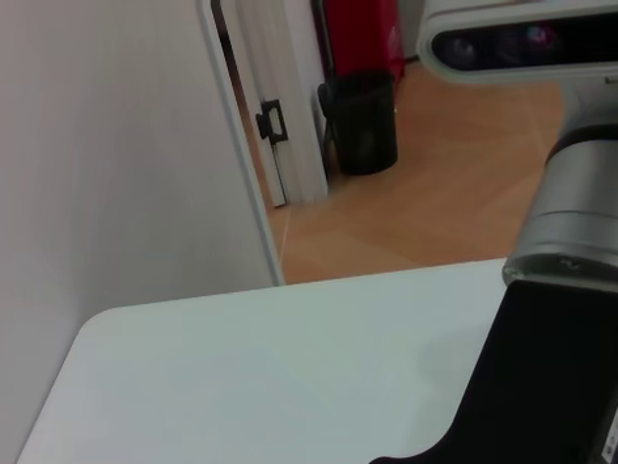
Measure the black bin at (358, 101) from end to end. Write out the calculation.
Physical span ≈ 28.3 cm
Opposite edges: (355, 72), (361, 174)
Span in the image = √((361 - 355)² + (174 - 72)²) = 102 px
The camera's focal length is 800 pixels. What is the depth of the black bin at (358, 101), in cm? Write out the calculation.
Depth = focal length × physical span / span in the image = 800 × 28.3 / 102 = 222.0 cm
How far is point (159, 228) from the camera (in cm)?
91.9
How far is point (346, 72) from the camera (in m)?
2.29
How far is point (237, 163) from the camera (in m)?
1.32
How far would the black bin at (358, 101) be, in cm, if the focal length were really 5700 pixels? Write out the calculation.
Depth = focal length × physical span / span in the image = 5700 × 28.3 / 102 = 1581.5 cm
